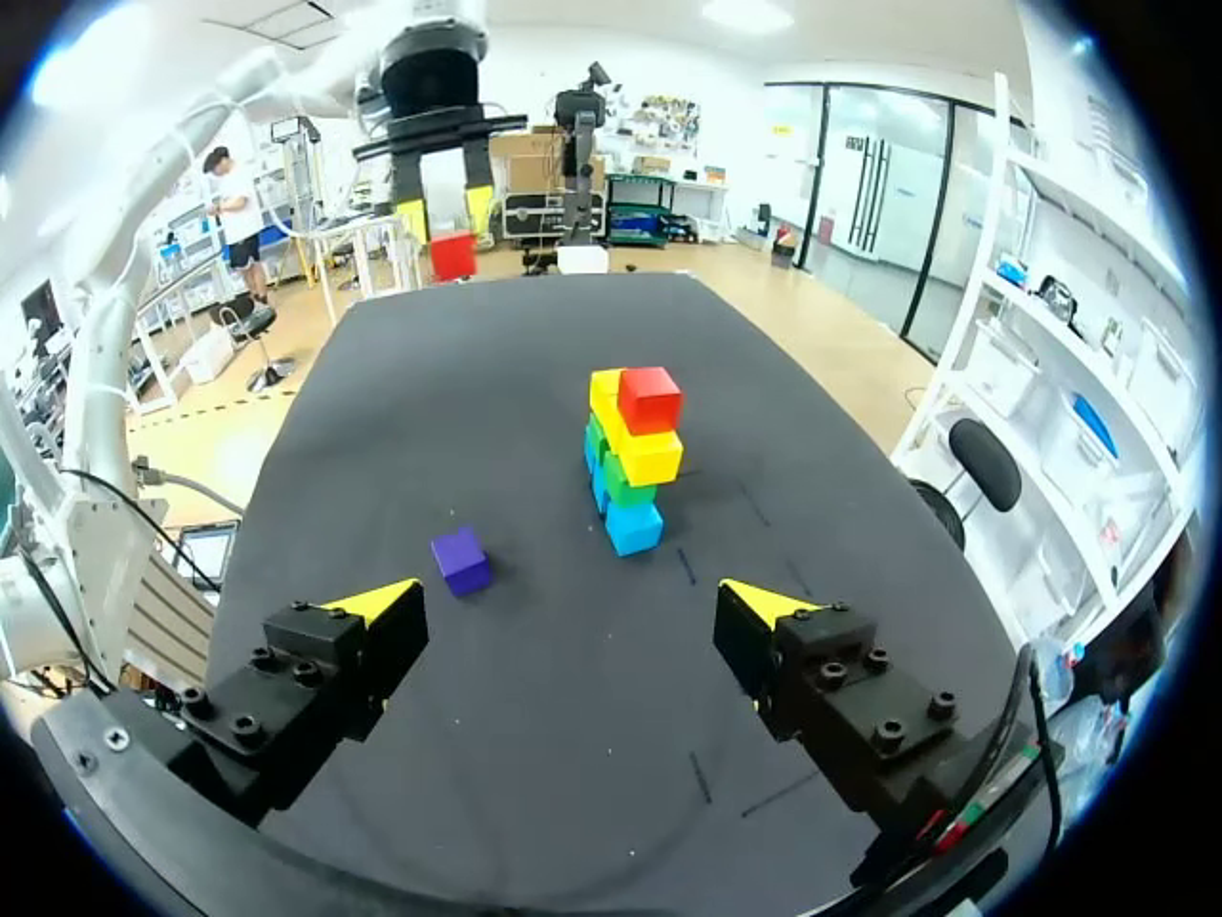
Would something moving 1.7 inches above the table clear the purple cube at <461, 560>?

Yes.

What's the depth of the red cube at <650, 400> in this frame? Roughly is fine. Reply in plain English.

Roughly 9 inches from the viewpoint.

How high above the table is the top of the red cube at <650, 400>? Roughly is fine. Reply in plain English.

Its top is 5 inches up.

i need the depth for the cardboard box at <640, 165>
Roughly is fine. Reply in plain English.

Somewhere near 140 inches.

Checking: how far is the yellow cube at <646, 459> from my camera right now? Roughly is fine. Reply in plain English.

It's roughly 9 inches from the lens.

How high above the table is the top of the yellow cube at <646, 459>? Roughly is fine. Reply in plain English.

Its top is 4 inches up.

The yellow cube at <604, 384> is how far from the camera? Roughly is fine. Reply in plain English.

Roughly 11 inches from the viewpoint.

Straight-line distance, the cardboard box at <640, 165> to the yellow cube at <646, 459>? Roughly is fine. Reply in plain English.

approx 177 inches

